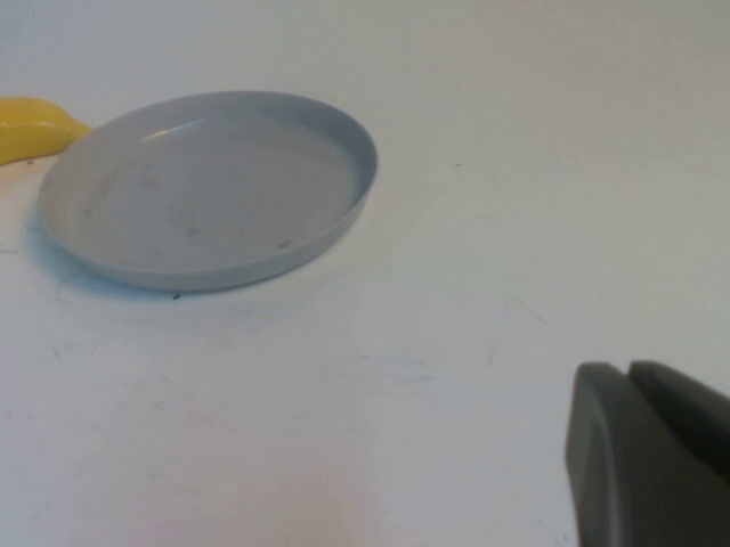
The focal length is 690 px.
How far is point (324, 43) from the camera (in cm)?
59.5
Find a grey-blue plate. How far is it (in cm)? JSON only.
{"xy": [207, 188], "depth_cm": 42.1}
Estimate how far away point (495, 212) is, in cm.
40.3
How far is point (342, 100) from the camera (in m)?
0.515
